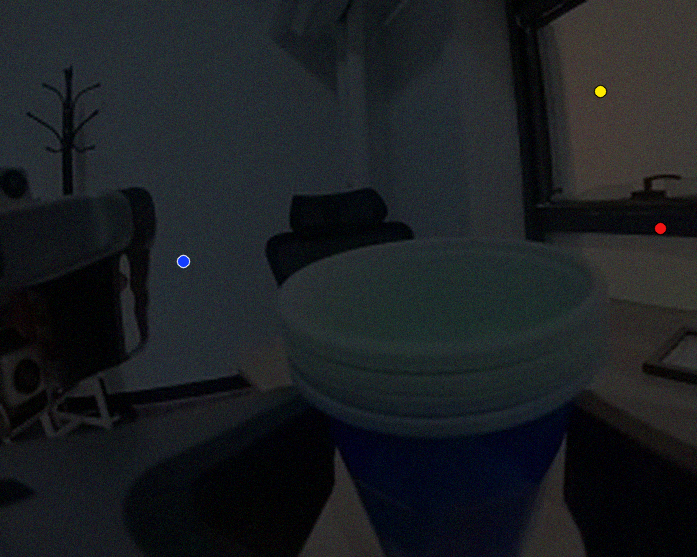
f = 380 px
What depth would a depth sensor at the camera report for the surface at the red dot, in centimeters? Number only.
80.7
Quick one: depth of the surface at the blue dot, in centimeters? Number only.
201.0
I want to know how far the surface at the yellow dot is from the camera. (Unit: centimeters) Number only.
92.2
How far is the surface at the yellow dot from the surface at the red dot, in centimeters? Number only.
50.1
